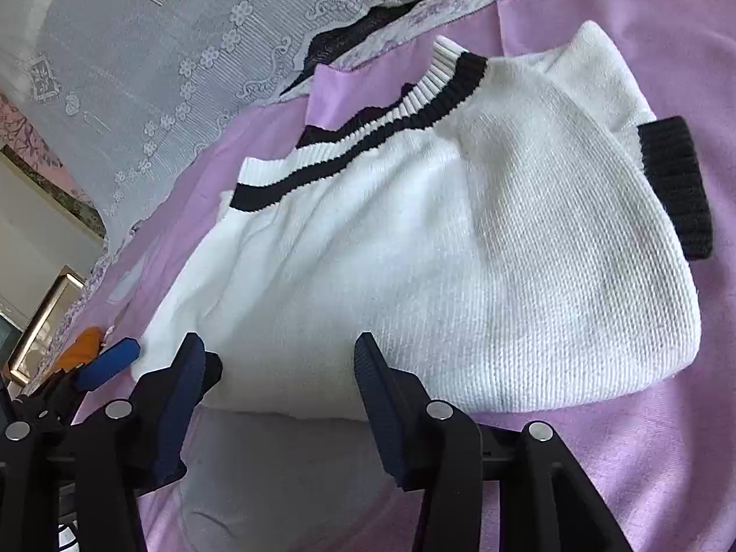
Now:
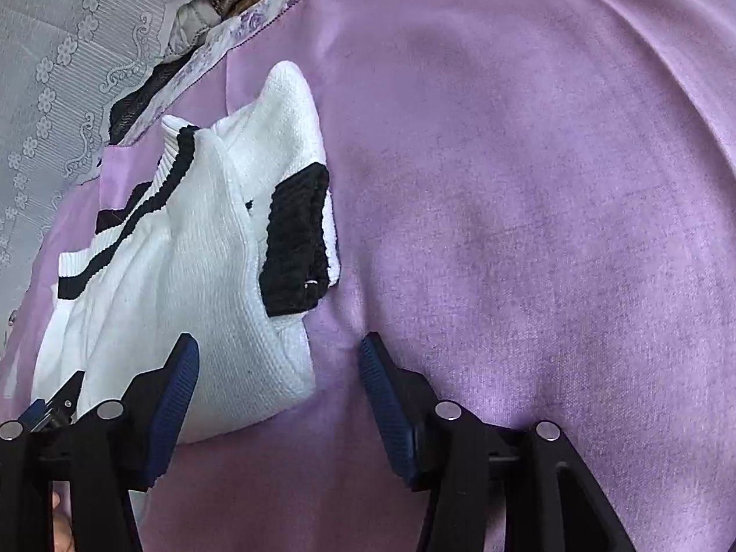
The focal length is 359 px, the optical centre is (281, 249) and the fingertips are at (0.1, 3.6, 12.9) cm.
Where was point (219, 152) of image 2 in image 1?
[548, 81]
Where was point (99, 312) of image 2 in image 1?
[324, 224]
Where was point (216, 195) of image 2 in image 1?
[564, 118]
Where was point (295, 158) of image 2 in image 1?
[633, 112]
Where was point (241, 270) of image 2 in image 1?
[642, 199]
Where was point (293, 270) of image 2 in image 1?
[702, 212]
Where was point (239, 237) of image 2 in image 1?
[622, 164]
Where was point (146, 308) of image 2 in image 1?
[444, 226]
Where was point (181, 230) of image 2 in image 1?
[515, 143]
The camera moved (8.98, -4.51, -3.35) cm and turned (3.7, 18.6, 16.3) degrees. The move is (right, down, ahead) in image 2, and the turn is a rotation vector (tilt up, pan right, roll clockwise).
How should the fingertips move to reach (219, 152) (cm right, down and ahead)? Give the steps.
Match in image 1: (548, 81)
Lens distortion: too large to triangulate
Depth ≈ 19.2 cm
Right of the camera ≈ -3.4 cm
Down from the camera ≈ -5.4 cm
Offset = (right, down, depth) - fingertips = (-3.4, -5.4, 19.2) - (0.1, 3.6, 12.9) = (-3.5, -9.0, 6.3) cm
Is that point where the fingertips would close? no
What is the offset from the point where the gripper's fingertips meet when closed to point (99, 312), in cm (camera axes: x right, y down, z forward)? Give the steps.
Match in image 1: (324, 224)
Lens distortion: too large to triangulate
Depth ≈ 25.1 cm
Right of the camera ≈ -14.1 cm
Down from the camera ≈ 4.9 cm
Offset = (right, down, depth) - fingertips = (-14.1, 4.9, 25.1) - (0.1, 3.6, 12.9) = (-14.2, 1.3, 12.2) cm
Is that point where the fingertips would close? no
